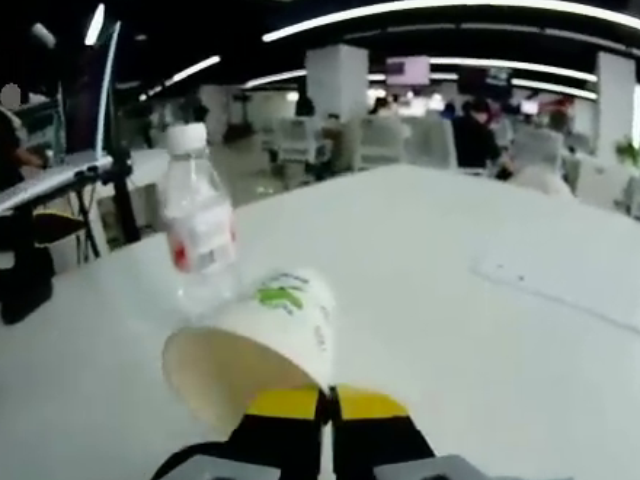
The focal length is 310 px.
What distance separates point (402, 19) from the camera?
4.157 meters

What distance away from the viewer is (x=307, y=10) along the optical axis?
379.6cm

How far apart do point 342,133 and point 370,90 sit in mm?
2930

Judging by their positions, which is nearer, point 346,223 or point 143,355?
point 143,355

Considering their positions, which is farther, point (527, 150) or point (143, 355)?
point (527, 150)

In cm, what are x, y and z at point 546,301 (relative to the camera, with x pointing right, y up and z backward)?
(24.6, -6.5, -26.5)

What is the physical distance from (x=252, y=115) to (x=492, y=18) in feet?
15.143

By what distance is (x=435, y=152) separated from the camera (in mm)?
2228

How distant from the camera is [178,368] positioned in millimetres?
111

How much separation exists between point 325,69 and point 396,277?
5.944 m

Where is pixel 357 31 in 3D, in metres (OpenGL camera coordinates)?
(0.680, 3.869, -4.734)

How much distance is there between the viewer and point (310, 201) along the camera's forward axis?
2.006 ft

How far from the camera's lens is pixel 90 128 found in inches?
15.63

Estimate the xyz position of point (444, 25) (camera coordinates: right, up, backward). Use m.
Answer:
(2.021, 3.531, -3.849)

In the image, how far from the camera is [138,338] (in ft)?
0.802

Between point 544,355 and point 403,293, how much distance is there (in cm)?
15.7

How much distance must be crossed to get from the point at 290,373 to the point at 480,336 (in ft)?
0.670

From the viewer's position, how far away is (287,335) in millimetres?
110

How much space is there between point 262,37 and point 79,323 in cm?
571.2

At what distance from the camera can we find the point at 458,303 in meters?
0.282

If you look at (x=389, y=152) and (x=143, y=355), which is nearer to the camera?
(x=143, y=355)

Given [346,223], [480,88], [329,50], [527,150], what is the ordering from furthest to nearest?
[329,50], [480,88], [527,150], [346,223]

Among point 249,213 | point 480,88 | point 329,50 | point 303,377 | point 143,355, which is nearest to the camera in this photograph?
point 303,377
